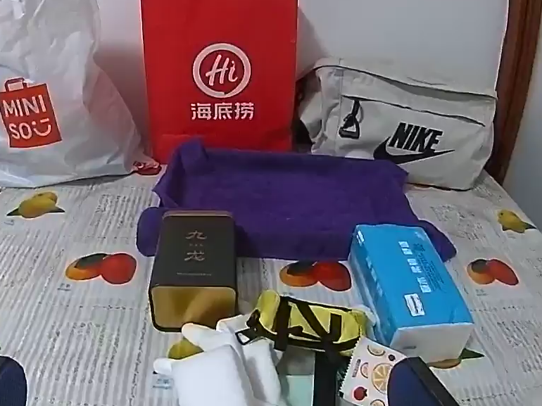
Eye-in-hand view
Which half of the photo, left or right, would you crop off to keep the part of the grey Nike bag @ (402, 128)?
left
Suppose a fan blew on the grey Nike bag @ (402, 128) from the side that faces away from the centre of the picture. Which way would it get pushed, right or left?
left
Poking the Miniso plastic bag @ (39, 86) so it moves away from the image's vertical centre line: right or left side?
right
Would the fruit-print packet @ (370, 374) have a bigger row number than the blue tissue pack in an image array where row 0 is the top?
yes
If you scatter-plot the objects' pixel coordinates on matplotlib's default y-up axes without inverting them, which of the blue tissue pack or the fruit-print packet @ (370, 374) is plotted higher?
the fruit-print packet
